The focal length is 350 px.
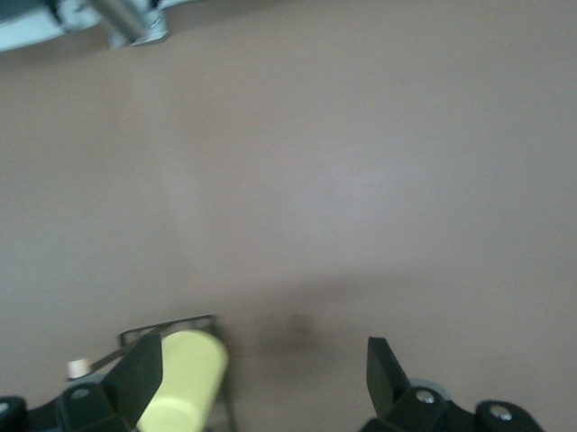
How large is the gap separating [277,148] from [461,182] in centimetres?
23.8

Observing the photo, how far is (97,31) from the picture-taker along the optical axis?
49.4cm

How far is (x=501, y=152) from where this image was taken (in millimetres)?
432

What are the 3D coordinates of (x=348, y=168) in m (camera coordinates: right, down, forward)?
(0.074, -0.063, 0.451)

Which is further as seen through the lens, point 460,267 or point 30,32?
point 30,32

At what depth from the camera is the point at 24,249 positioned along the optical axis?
492 millimetres

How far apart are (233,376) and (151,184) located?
11.06 inches

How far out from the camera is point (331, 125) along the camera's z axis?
1.493 feet

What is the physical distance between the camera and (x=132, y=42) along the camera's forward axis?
478mm

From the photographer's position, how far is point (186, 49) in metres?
0.480

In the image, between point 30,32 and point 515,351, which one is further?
point 30,32

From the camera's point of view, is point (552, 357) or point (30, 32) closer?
point (552, 357)

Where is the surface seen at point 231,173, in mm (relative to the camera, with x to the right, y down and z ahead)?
(-79, -59, 466)

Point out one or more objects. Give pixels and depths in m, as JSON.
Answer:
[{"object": "yellow cup", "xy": [186, 382], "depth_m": 0.316}]

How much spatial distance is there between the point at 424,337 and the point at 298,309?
16.0cm

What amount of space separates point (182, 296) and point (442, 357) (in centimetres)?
34.1

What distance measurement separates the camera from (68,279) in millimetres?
483

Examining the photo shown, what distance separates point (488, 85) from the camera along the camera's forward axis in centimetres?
43.7
